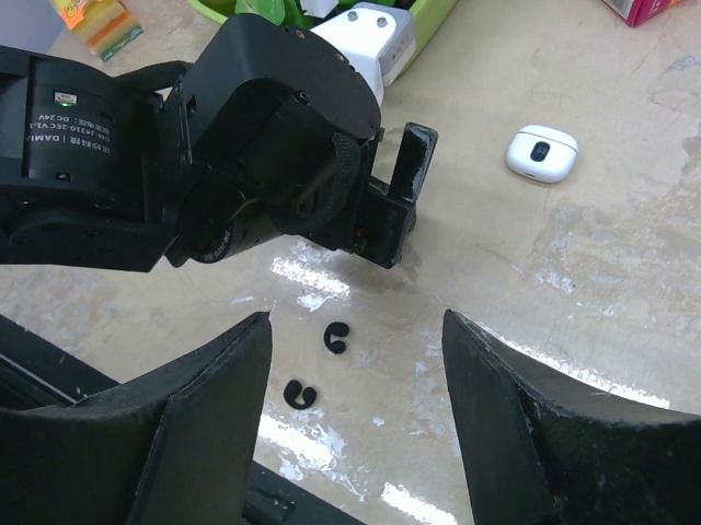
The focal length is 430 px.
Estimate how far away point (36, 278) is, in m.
0.479
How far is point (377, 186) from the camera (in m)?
0.298
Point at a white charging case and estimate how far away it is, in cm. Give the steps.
Position in the image: (541, 153)
Edge pixels: (512, 143), (573, 164)
Size in the image = √((573 - 512)² + (164 - 143)²) = 65 px
Real size ≈ 5.2 cm
Distance from the camera = focal length × real size / size in the image = 430 × 5.2 / 65 = 34.4 cm
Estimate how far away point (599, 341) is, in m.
0.318
